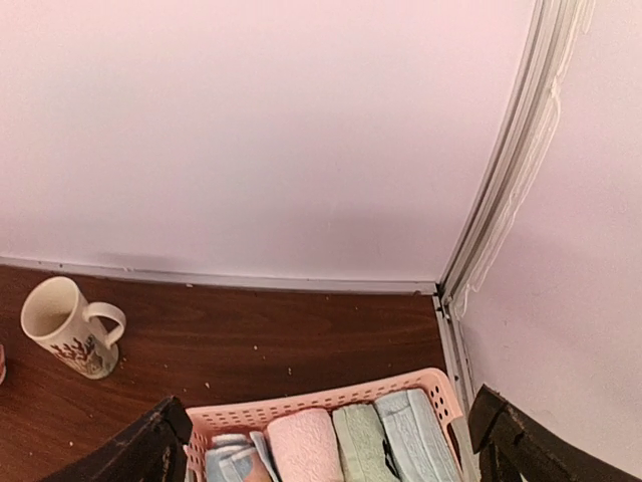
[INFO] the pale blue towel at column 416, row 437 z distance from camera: 30.8cm
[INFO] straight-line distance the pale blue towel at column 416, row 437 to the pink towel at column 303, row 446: 11.9cm
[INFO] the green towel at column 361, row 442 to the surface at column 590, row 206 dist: 33.3cm
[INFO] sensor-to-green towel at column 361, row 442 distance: 30.9cm
